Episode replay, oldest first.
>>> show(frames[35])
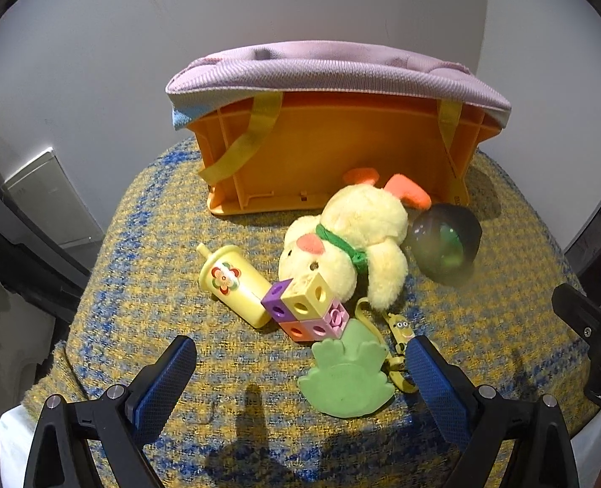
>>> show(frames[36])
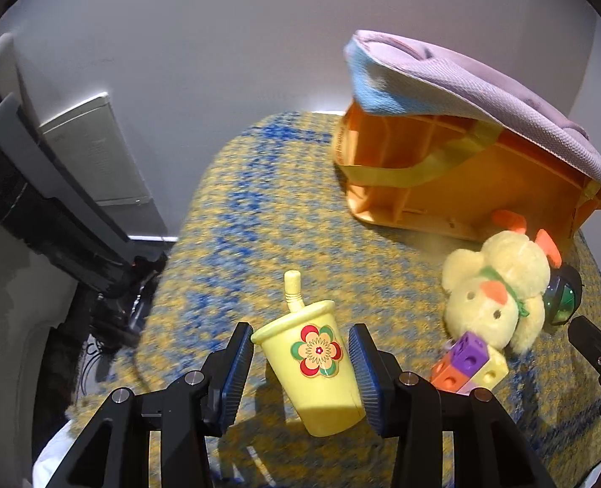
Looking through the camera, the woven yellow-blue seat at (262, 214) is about 0.220 metres away.
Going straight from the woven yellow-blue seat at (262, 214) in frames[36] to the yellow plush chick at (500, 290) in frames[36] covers 0.193 metres.
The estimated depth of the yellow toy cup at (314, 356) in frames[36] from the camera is 0.095 metres.
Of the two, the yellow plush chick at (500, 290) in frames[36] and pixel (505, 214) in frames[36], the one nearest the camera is the yellow plush chick at (500, 290) in frames[36].
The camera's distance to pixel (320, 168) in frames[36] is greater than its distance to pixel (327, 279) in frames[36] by 0.077 metres.
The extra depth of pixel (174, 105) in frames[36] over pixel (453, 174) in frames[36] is 0.204 metres.
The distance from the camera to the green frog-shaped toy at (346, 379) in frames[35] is 0.132 metres.
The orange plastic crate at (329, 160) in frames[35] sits 0.220 metres from the camera.
